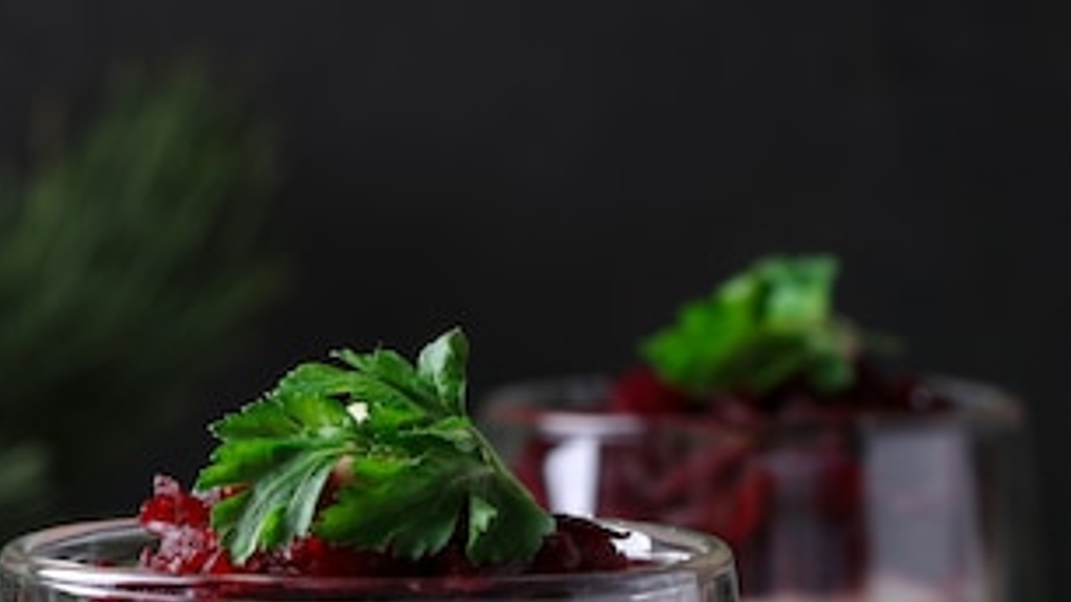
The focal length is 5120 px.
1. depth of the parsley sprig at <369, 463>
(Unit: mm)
533 mm or so.
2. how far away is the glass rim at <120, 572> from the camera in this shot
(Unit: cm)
About 53.4 cm.
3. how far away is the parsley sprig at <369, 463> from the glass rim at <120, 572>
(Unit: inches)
I get 1.1 in.
